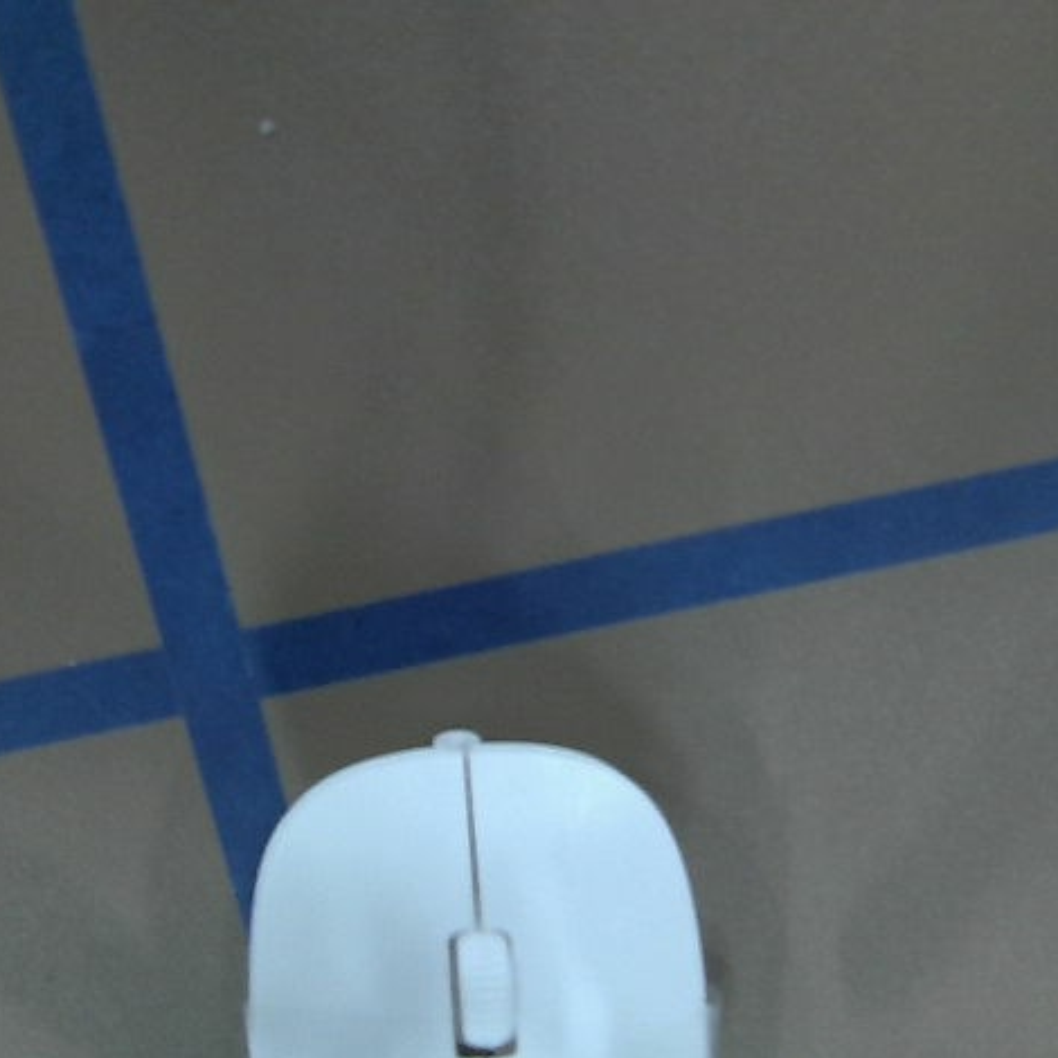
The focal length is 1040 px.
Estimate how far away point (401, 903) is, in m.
0.119
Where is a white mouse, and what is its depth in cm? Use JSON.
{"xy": [478, 906], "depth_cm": 11.9}
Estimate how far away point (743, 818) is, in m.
0.149
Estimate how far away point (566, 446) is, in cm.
13.4
